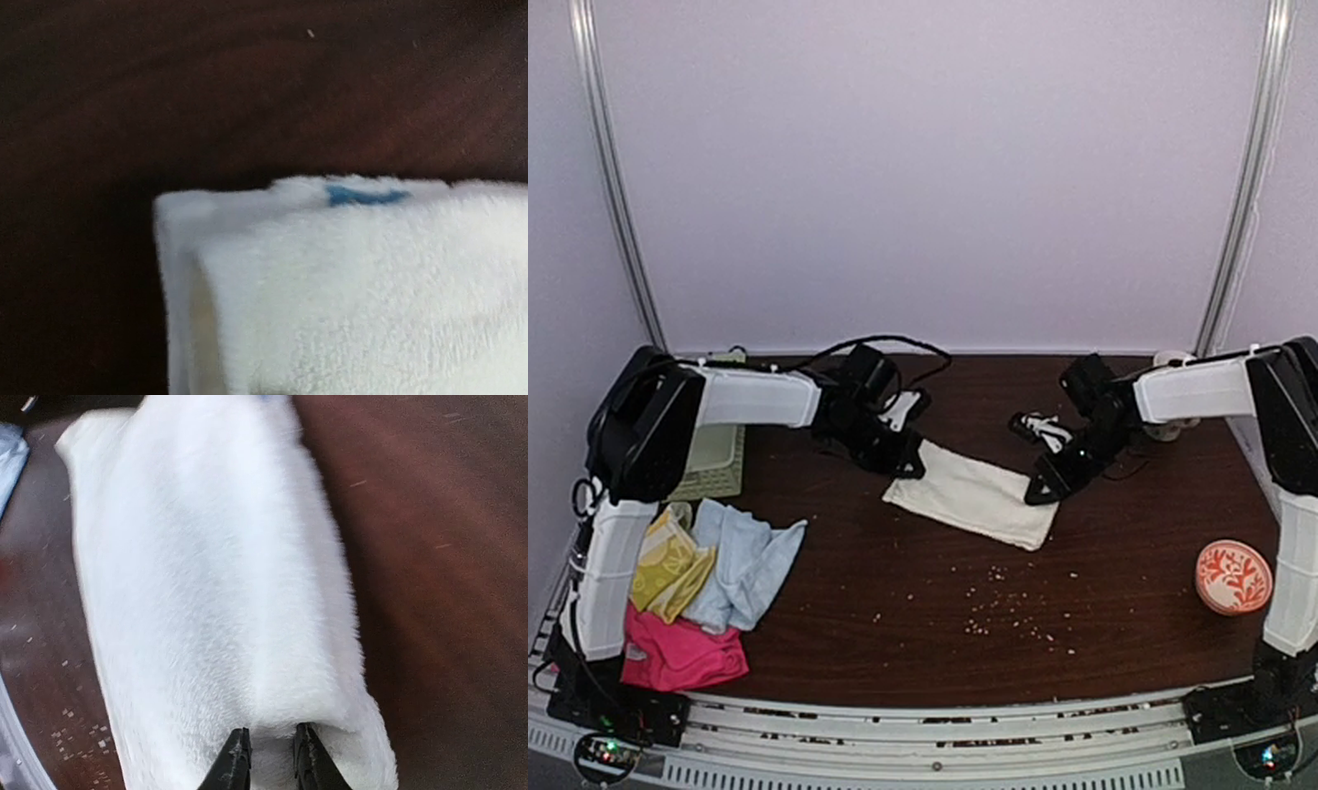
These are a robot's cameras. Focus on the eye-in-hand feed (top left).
please estimate depth for pixel [454, 98]
5.6 in
Compared with pixel [149, 282], is the blue tag located at [366, 194] farther from the camera? True or false?
True
Camera distance of the towel located at [415, 305]?
4.5 in
What is the depth value of pixel [235, 162]?
4.1 in
